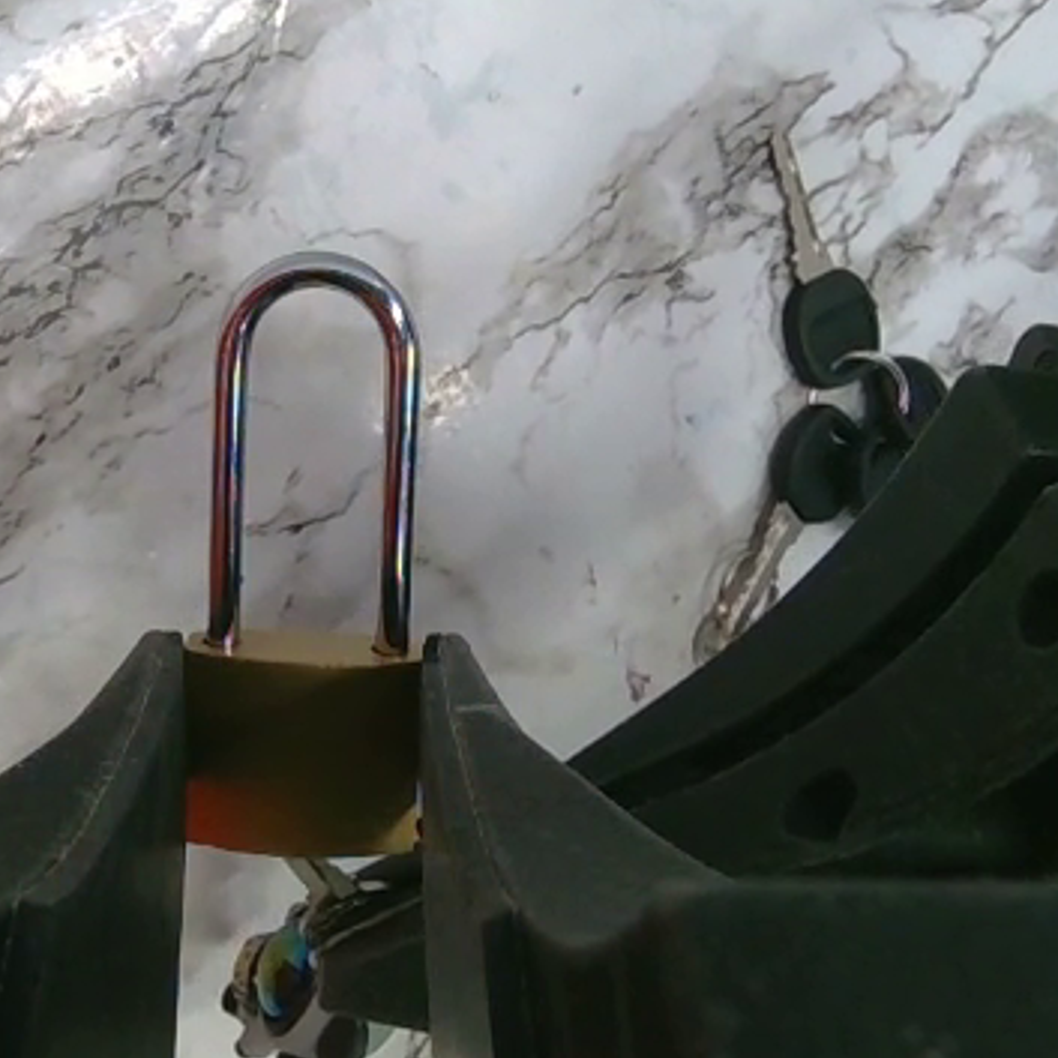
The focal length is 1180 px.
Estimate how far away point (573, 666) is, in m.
0.274
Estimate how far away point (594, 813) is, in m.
0.089
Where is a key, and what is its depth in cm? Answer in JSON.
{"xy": [828, 319], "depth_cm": 28.7}
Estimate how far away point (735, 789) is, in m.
0.141
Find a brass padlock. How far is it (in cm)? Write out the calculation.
Location: (304, 723)
Opposite edges: (301, 855), (306, 253)
Apparent size = sqrt((306 - 301)**2 + (855 - 253)**2) = 602 px
True size ~ 7.3 cm
Distance = focal length * true size / apparent size = 1180 * 7.3 / 602 = 14.3 cm
